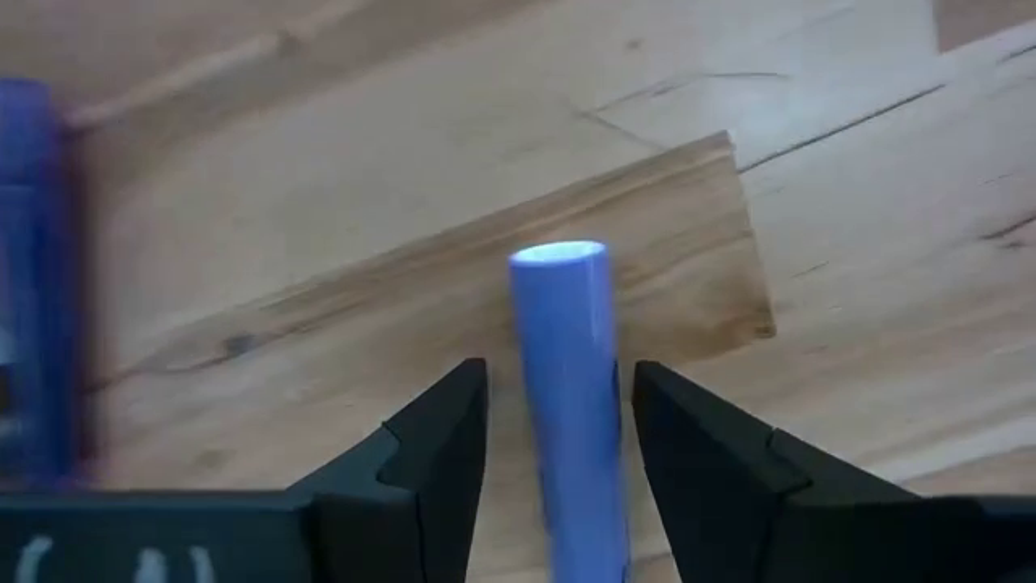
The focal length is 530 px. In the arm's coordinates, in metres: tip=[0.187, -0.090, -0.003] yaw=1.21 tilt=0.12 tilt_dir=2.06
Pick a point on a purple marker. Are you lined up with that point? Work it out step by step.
Purple marker: pixel (565, 373)
Going straight down, the gripper lands at: (570, 388)
Gap right in the picture ≈ -0.003 m
Gap up in the picture ≈ 0.010 m
Picture right, in the arm's axes = (cos(yaw), sin(yaw)) = (cos(1.21), sin(1.21)) = (0.353, 0.936)
Picture up, in the arm's axes = (-sin(yaw), cos(yaw)) = (-0.936, 0.353)
Move = gap right · picture right + gap up · picture up = -0.003 · (0.353, 0.936) + 0.010 · (-0.936, 0.353) = (-0.010, 0.001) m
Target = tip + move = (0.187, -0.090) + (-0.010, 0.001) = (0.177, -0.089) m
Length of the move = √((-0.010)² + 0.001²) = 0.010 m
Lined up (within 0.02 m)? 0.010 < 0.02, so yes
